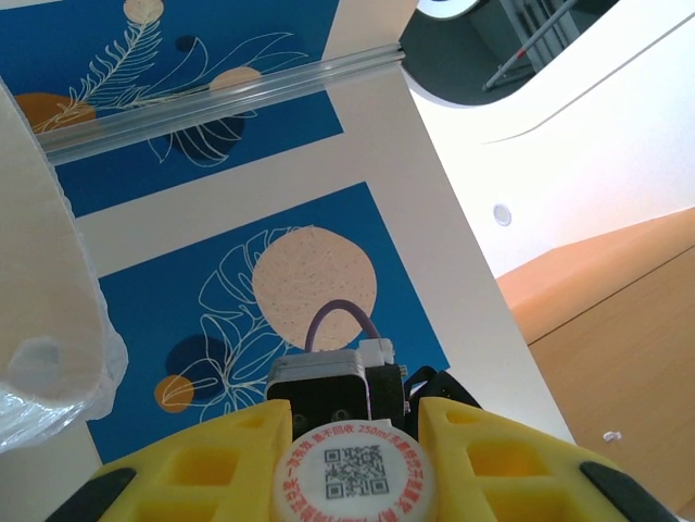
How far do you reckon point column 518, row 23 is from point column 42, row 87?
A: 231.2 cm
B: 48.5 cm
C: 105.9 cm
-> A
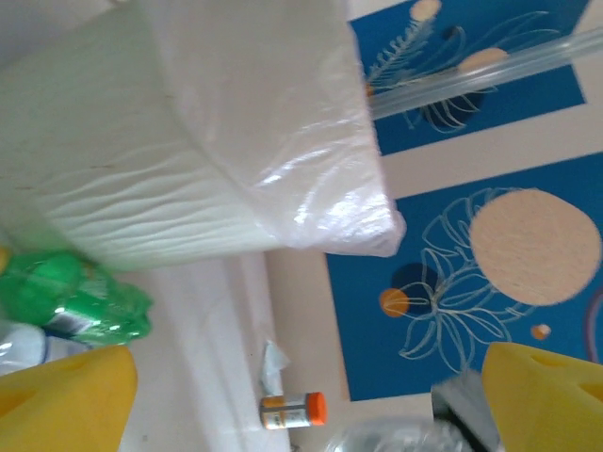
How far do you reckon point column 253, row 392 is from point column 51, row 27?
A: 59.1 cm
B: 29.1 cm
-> A
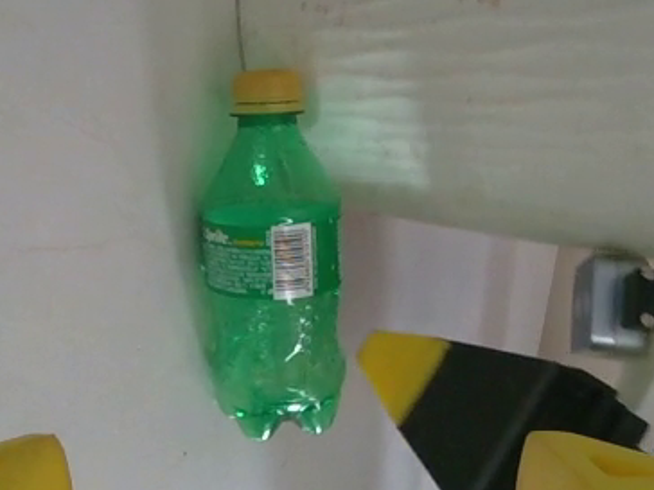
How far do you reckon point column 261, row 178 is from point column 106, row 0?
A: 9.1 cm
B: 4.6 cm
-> A
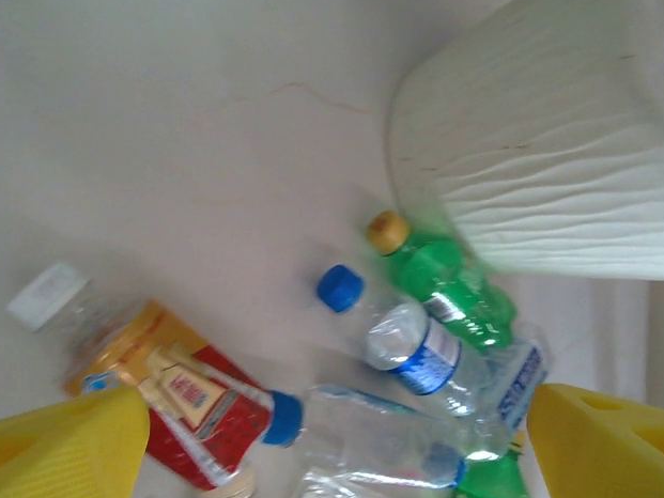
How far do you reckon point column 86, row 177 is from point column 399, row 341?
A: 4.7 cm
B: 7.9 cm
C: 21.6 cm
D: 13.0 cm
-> C
